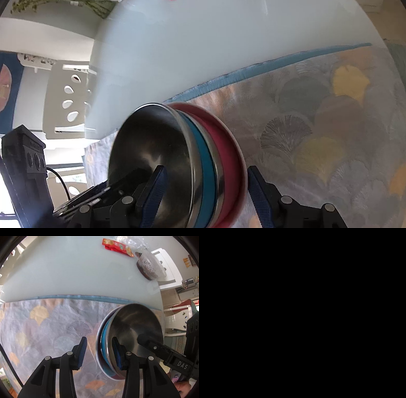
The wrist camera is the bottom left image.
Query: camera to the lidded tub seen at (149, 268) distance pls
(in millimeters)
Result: 210
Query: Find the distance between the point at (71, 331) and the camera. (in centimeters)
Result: 15.5
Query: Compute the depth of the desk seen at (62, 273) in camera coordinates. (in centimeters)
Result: 16.5
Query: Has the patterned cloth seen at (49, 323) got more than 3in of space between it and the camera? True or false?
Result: true
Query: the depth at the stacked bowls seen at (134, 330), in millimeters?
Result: 166
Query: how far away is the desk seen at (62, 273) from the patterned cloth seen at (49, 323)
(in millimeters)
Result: 133
